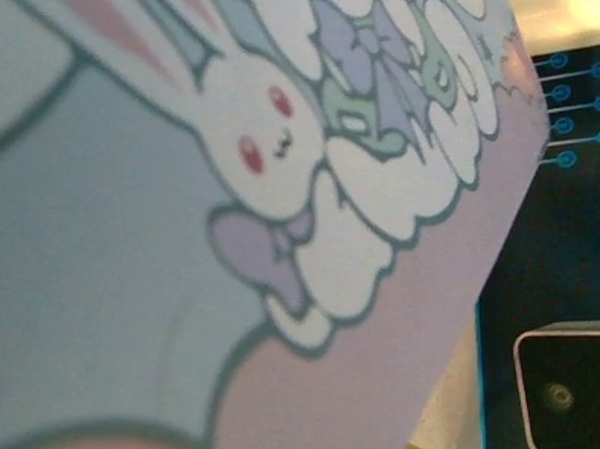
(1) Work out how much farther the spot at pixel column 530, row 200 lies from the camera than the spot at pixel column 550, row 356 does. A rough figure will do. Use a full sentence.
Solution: Measured from the camera, the spot at pixel column 530, row 200 sits behind the spot at pixel column 550, row 356 by 18 inches.
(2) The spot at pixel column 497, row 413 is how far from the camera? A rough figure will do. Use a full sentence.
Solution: The z-distance from the camera to the spot at pixel column 497, row 413 is 25 inches.
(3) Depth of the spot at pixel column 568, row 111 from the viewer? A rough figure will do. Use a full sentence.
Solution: In camera coordinates, the spot at pixel column 568, row 111 has a depth of 26 inches.
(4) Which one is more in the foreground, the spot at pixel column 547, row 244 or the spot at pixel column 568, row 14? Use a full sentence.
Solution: Of the spot at pixel column 547, row 244 and the spot at pixel column 568, row 14, the lower depth value goes to the spot at pixel column 568, row 14.
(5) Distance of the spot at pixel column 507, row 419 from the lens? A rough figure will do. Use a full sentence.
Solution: Along the camera's viewing axis, the spot at pixel column 507, row 419 is 25 inches out.
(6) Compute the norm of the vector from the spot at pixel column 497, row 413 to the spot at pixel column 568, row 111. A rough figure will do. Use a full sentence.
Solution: The estimated distance from the spot at pixel column 568, row 111 to the spot at pixel column 497, row 413 is 13 inches.
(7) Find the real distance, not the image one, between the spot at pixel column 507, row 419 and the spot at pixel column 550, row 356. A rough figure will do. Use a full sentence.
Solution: In the real scene, the spot at pixel column 507, row 419 and the spot at pixel column 550, row 356 are separated by 20 inches, point to point.
